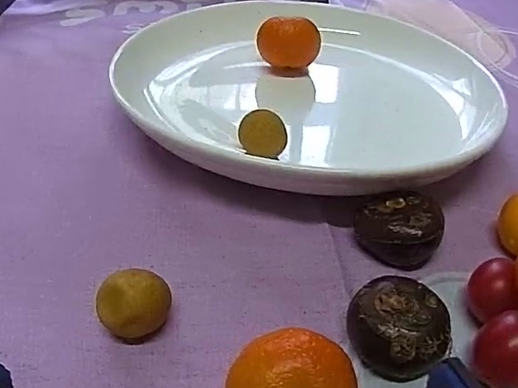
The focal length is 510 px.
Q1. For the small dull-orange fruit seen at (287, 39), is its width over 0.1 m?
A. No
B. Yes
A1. A

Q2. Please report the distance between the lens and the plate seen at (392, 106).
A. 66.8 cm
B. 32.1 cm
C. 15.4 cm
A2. B

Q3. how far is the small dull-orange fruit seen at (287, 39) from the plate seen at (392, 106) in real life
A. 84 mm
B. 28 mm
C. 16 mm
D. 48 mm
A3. A

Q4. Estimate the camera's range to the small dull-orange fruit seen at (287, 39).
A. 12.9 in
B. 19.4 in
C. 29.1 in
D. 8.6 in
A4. A

